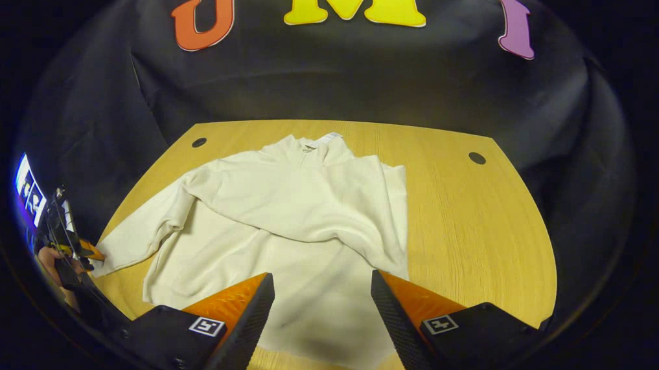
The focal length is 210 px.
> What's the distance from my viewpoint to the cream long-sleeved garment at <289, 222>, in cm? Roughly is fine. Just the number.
33
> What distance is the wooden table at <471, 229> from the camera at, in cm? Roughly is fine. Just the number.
32
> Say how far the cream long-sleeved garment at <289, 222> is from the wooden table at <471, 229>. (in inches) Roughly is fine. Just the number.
13
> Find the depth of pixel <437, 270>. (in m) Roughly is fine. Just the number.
0.27
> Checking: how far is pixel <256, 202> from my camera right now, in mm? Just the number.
372
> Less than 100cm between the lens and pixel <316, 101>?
Yes
